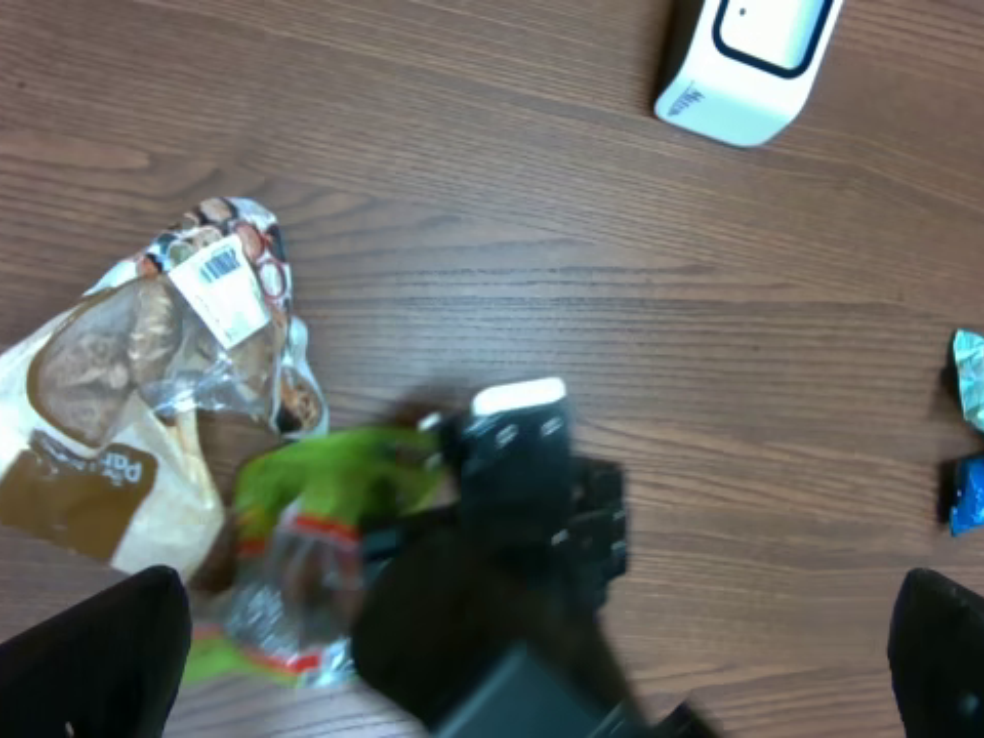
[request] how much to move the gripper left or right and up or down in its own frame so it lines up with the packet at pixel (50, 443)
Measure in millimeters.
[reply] Left 232 millimeters, down 99 millimeters.
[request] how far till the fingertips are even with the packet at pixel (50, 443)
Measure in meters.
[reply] 0.200 meters.
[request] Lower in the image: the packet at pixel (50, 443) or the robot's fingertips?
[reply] The robot's fingertips.
